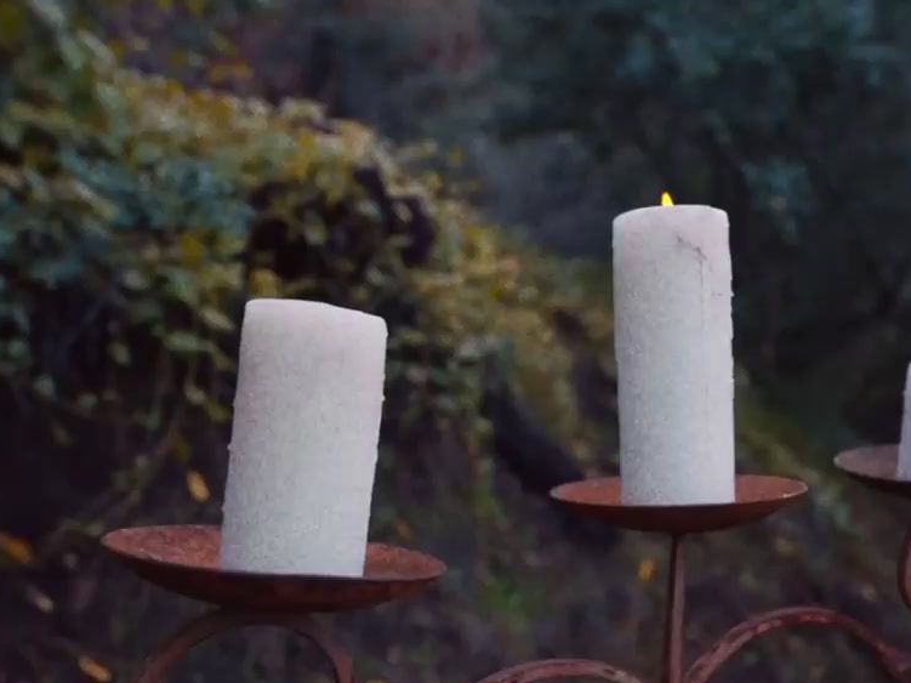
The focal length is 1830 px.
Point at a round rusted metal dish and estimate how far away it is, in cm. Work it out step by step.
Location: (267, 592)
Edge pixels: (101, 542), (426, 588)
Size in the image = √((426 − 101)² + (588 − 542)²) = 328 px
Actual size ≈ 17.0 cm
Depth = focal length × actual size ÷ size in the image = 1830 × 17.0 ÷ 328 = 94.8 cm
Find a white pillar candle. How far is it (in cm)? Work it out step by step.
Location: (675, 356)
Edge pixels: (670, 206), (677, 502)
Size in the image = √((677 − 670)² + (502 − 206)²) = 296 px
Actual size ≈ 17.4 cm
Depth = focal length × actual size ÷ size in the image = 1830 × 17.4 ÷ 296 = 107.6 cm
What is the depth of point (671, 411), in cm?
107.7
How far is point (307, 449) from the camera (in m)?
0.979
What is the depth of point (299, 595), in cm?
93.8
